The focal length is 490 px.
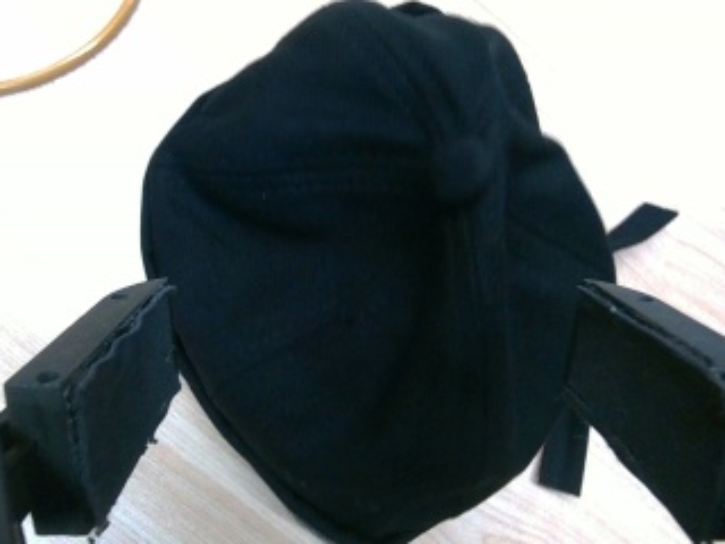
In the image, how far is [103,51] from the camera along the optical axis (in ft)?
0.713

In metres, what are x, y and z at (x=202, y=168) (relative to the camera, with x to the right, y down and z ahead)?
(-0.054, -0.035, 0.162)

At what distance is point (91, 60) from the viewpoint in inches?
8.50

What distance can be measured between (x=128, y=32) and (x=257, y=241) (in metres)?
0.142

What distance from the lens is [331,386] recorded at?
0.483ft

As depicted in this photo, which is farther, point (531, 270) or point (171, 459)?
point (171, 459)

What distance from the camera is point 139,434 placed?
7.9cm

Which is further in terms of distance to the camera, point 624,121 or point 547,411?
point 624,121

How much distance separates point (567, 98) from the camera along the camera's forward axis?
26.6cm

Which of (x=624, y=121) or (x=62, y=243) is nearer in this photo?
(x=62, y=243)

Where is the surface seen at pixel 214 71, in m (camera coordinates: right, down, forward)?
(-0.070, -0.095, 0.227)

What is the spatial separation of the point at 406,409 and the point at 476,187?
0.064 meters

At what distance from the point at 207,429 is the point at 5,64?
184mm

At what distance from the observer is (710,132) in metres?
0.282

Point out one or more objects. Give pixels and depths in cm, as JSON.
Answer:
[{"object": "black cloth cap", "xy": [359, 261], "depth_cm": 14.6}]

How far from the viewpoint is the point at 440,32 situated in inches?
5.14

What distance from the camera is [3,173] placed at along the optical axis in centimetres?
19.9

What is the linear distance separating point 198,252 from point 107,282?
0.204 feet
